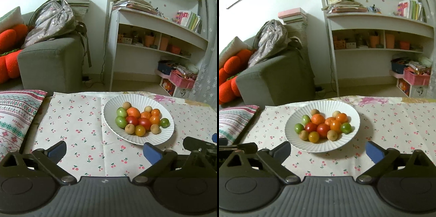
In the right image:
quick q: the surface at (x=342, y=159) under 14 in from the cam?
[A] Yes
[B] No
A
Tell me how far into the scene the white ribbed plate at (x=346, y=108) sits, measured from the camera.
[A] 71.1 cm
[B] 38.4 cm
B
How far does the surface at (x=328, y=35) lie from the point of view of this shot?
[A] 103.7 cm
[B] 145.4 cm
A
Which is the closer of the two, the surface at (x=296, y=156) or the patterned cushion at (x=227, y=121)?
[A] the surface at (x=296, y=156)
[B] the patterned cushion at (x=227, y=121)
A
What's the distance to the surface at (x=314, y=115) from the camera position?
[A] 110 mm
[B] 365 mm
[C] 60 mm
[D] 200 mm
B
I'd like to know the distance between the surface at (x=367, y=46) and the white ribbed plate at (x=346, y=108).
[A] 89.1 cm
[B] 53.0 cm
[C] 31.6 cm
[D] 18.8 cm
A
